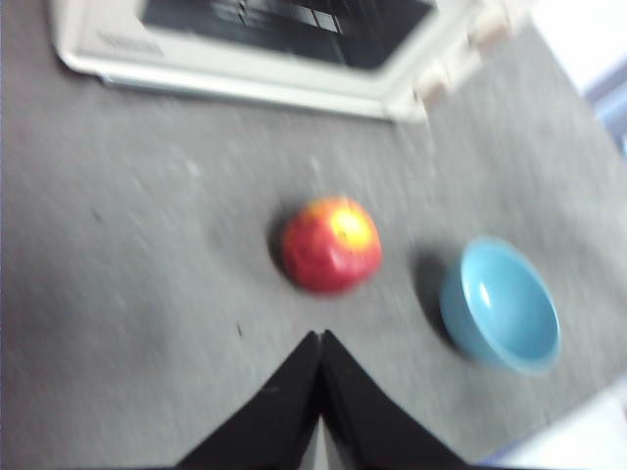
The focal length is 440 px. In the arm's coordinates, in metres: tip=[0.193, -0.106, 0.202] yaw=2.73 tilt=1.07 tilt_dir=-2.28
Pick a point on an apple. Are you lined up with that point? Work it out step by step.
Apple: pixel (332, 244)
Where the gripper would land if lowered vertically: (166, 461)
Gap right in the picture ≈ 0.074 m
Gap up in the picture ≈ 0.137 m
Picture right, in the arm's axes = (cos(yaw), sin(yaw)) = (cos(2.73), sin(2.73)) = (-0.916, 0.400)
Picture up, in the arm's axes = (-sin(yaw), cos(yaw)) = (-0.400, -0.916)
Move = gap right × picture right + gap up × picture up = 0.074 × (-0.916, 0.400) + 0.137 × (-0.400, -0.916) = (-0.123, -0.096) m
New position = tip + move = (0.193, -0.106) + (-0.123, -0.096) = (0.070, -0.202) m
Length of the move = √((-0.123)² + (-0.096)²) = 0.156 m
Lined up (within 0.02 m)? 0.156 ≥ 0.02, so no
